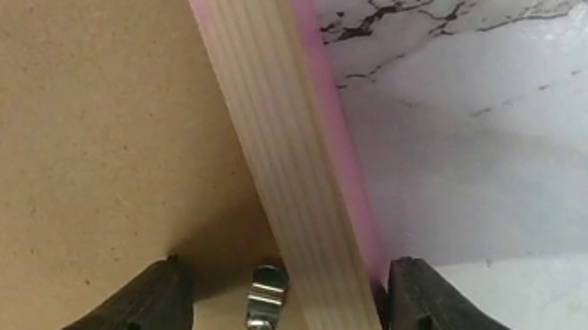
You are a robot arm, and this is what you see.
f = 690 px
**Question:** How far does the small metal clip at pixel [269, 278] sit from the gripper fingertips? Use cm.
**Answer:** 0.5

